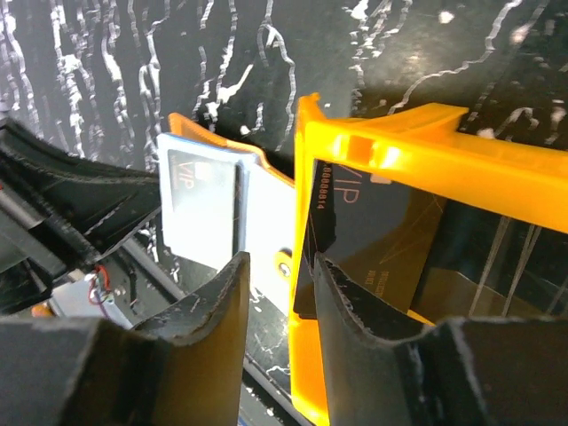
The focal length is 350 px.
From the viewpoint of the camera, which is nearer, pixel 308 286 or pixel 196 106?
pixel 308 286

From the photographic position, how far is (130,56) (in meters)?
0.270

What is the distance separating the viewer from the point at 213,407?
0.076 meters

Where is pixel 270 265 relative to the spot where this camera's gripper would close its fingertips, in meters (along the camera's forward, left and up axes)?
(0.078, 0.009, -0.012)

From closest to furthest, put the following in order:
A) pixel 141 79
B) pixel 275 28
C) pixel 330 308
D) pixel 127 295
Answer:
1. pixel 330 308
2. pixel 275 28
3. pixel 141 79
4. pixel 127 295

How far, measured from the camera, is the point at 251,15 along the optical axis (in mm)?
186

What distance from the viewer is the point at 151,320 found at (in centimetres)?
7.9

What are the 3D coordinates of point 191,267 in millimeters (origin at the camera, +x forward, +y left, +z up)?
(324, 90, -47)

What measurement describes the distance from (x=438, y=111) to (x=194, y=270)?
25.6cm

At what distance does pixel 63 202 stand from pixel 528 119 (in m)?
0.257

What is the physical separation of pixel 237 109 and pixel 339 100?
0.243ft

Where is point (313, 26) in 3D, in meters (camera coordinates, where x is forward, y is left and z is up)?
(0.167, -0.013, 0.092)

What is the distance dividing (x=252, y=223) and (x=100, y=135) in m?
0.226

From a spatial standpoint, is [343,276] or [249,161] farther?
[249,161]

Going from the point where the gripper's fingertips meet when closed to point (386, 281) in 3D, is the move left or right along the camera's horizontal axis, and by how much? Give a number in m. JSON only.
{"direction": "right", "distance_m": 0.045}

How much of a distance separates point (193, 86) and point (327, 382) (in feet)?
0.670

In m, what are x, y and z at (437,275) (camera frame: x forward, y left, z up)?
(0.168, -0.073, -0.029)

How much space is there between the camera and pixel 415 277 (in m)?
0.162

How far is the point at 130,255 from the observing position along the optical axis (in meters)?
0.409

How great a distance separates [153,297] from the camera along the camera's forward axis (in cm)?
40.5

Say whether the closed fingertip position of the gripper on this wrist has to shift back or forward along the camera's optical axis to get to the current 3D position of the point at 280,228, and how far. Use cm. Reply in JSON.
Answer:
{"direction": "forward", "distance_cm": 6.1}

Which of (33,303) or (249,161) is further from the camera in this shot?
(33,303)

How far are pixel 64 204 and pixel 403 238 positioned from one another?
212 mm

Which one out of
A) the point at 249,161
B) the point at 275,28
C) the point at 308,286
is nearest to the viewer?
the point at 308,286

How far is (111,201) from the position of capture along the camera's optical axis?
0.243 m

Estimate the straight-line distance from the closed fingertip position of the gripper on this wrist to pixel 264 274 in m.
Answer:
0.088

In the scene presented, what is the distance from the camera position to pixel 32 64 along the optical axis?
1.303 ft
